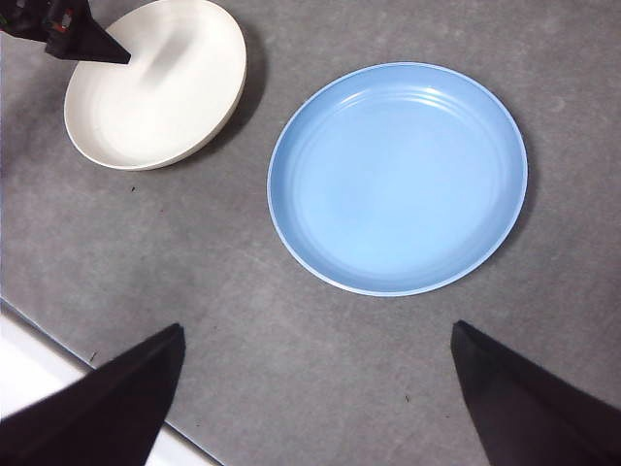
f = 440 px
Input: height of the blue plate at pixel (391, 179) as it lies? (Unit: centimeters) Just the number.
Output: 2.2
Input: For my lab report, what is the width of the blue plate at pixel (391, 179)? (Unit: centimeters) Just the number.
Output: 19.8
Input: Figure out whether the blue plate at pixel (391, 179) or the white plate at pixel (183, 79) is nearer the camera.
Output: blue plate
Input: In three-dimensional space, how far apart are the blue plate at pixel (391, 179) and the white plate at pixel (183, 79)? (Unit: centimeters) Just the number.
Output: 24.1
